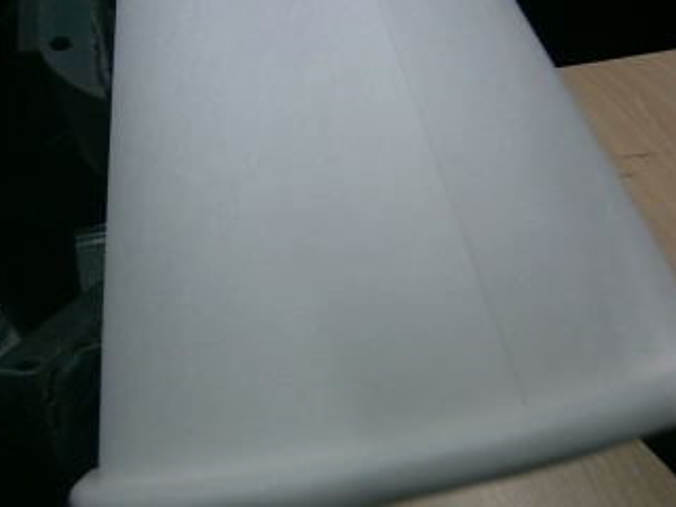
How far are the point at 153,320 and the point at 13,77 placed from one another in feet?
0.82

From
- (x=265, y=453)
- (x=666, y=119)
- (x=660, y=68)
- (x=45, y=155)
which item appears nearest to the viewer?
(x=265, y=453)

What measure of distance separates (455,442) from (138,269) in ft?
0.14

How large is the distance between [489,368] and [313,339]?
0.064ft

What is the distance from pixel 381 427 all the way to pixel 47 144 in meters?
0.28

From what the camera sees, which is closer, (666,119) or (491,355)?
(491,355)

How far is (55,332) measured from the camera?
65 millimetres

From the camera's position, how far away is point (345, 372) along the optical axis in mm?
50

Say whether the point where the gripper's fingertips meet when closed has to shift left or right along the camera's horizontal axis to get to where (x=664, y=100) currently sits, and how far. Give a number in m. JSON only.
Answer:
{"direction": "right", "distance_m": 0.241}

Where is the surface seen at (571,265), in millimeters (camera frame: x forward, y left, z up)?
(55, -28, -1)

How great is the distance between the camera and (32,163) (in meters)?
0.26

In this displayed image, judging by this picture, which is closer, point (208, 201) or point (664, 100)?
point (208, 201)

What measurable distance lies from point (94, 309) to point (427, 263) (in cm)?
5.2

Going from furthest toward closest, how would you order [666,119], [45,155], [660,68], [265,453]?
1. [660,68]
2. [666,119]
3. [45,155]
4. [265,453]

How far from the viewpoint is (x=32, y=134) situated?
252 millimetres

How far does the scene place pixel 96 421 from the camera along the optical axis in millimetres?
63

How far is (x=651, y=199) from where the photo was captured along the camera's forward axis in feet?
0.89

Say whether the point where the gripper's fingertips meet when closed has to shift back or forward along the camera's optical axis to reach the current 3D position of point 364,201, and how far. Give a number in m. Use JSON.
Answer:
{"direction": "back", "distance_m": 0.059}

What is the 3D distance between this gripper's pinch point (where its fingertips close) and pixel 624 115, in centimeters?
32.7

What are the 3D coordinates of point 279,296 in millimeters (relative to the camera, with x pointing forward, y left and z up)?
(51, 7, -5)

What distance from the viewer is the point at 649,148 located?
308 mm

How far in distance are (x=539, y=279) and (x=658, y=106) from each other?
0.38m

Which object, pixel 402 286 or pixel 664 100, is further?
pixel 664 100

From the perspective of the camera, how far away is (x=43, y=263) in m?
0.36

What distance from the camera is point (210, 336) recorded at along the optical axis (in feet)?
0.17

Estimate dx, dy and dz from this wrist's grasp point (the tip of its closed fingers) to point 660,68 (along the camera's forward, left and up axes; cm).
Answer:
(27.5, -26.4, 16.5)

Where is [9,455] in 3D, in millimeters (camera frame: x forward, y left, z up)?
(57, 41, -25)
